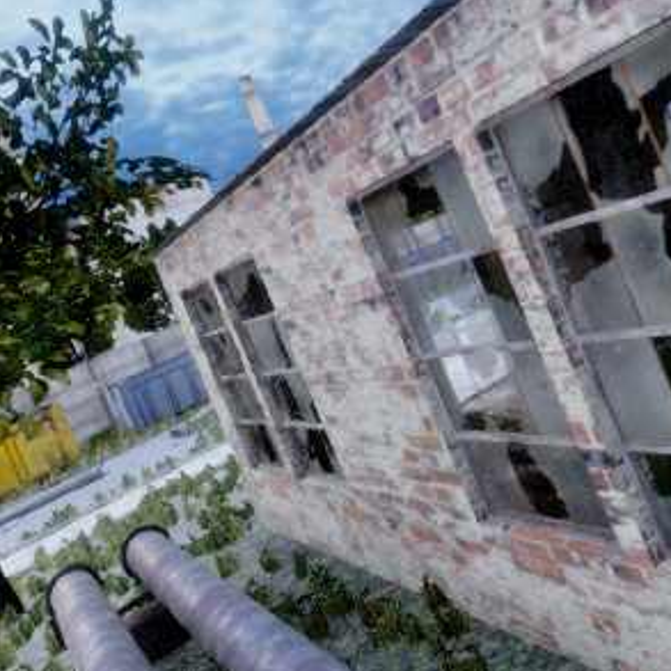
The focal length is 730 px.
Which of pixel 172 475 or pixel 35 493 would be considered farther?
pixel 35 493

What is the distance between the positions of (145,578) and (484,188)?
274 inches

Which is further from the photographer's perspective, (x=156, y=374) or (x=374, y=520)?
(x=156, y=374)

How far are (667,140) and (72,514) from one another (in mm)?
18131

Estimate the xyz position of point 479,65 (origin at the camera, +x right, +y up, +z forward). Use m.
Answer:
(0.91, 1.71, 4.39)

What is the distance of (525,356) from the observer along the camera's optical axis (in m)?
16.0

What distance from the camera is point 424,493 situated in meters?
7.47

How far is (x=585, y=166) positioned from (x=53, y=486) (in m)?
24.8

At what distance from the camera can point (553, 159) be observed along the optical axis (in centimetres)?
820

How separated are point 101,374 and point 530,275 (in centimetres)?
3588

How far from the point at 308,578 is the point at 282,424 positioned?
2.04m

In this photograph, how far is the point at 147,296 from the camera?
4312 centimetres

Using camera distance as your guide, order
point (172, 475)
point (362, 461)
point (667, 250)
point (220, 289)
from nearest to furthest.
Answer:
point (362, 461), point (220, 289), point (667, 250), point (172, 475)

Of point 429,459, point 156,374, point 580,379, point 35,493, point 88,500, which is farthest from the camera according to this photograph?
point 156,374

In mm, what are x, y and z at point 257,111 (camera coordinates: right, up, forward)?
(-8294, 24366, 76642)

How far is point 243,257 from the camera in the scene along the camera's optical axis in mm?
9435

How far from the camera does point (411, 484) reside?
25.1 ft

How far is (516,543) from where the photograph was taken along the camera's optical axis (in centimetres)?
638

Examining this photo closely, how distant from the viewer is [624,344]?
8493 millimetres

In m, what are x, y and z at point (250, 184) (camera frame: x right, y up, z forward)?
(-0.93, 1.72, 8.05)

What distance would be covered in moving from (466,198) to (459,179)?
321 inches

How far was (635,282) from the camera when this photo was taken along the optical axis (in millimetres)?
8574

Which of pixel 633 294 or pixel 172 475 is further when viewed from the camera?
pixel 172 475
